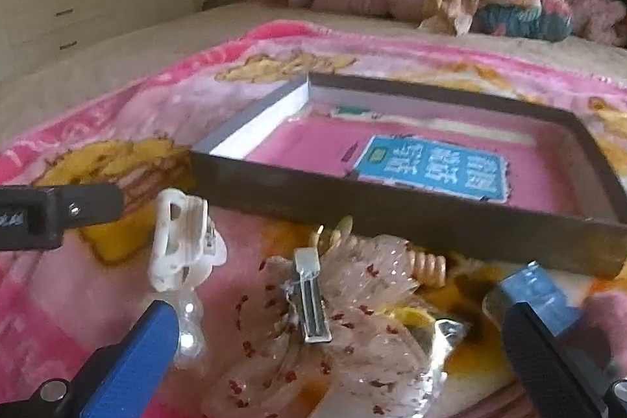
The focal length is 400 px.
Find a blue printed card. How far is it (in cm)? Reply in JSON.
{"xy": [433, 169], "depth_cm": 31.7}
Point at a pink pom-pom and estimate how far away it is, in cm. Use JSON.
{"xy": [614, 315], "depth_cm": 15.0}
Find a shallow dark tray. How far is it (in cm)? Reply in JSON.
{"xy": [410, 211], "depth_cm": 22.7}
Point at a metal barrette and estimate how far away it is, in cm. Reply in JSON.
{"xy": [313, 296], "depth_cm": 15.7}
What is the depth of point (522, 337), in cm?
9.5
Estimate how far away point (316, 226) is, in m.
0.255
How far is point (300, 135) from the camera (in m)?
0.377
